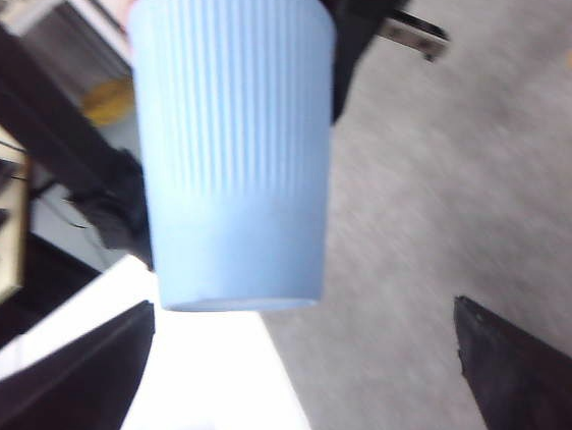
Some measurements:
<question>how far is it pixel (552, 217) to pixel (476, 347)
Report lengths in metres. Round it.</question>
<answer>Around 0.32 metres, point to point.</answer>
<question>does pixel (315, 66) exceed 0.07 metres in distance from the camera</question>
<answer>Yes.</answer>
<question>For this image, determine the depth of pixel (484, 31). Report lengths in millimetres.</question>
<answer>Its depth is about 538 millimetres.</answer>
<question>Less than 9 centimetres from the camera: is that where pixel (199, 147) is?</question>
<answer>No.</answer>
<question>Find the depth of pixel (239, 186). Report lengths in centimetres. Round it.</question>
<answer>Roughly 15 centimetres.</answer>
